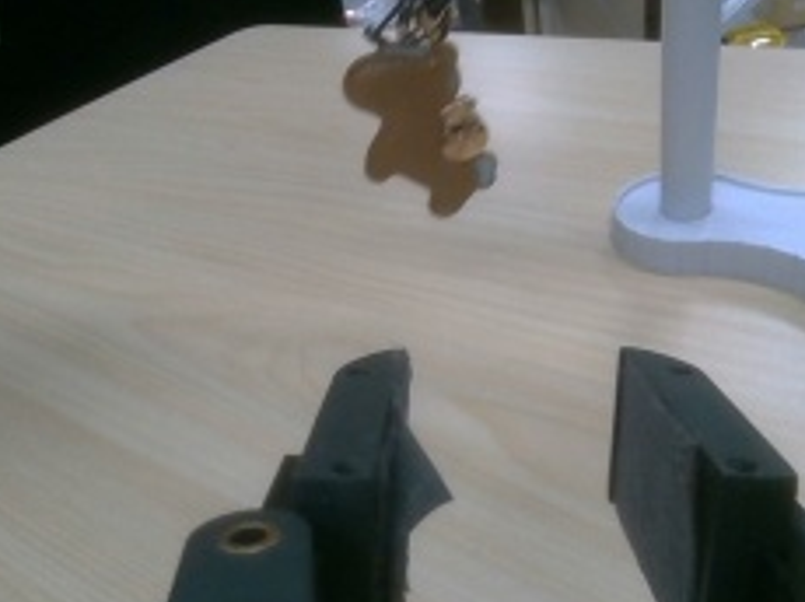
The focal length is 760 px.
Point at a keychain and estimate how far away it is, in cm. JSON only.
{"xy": [400, 85], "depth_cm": 23.6}
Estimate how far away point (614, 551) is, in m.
0.205
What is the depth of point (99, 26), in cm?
101.9
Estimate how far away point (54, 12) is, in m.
0.963
